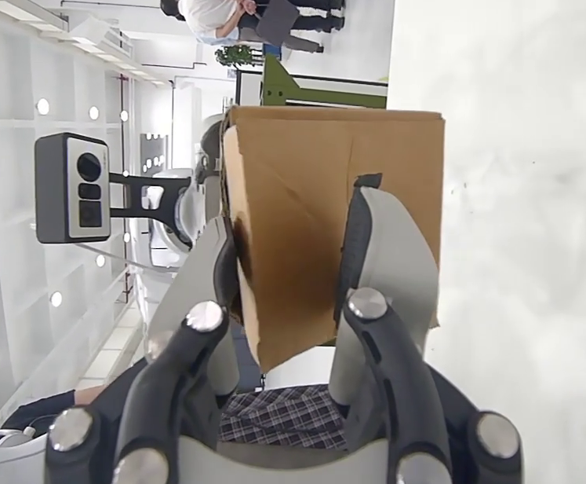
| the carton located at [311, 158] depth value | 12 cm |
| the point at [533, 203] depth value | 26 cm |
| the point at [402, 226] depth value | 10 cm |
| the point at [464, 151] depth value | 34 cm |
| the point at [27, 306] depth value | 450 cm |
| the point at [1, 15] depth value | 397 cm |
